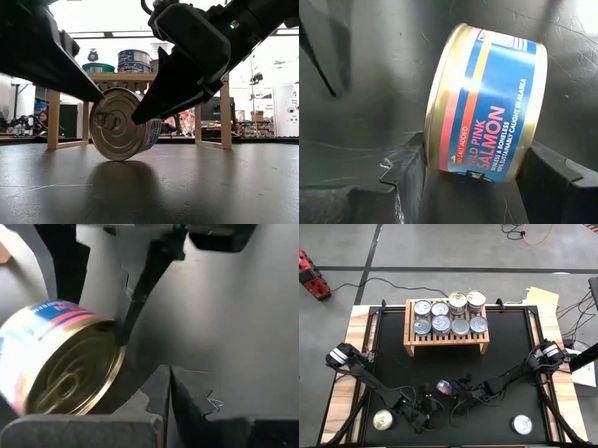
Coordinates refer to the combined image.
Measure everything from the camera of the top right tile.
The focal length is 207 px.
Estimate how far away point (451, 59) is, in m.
0.085
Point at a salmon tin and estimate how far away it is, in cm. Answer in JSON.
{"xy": [486, 104], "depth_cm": 8.1}
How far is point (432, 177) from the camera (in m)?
0.142
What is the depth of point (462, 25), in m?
0.099
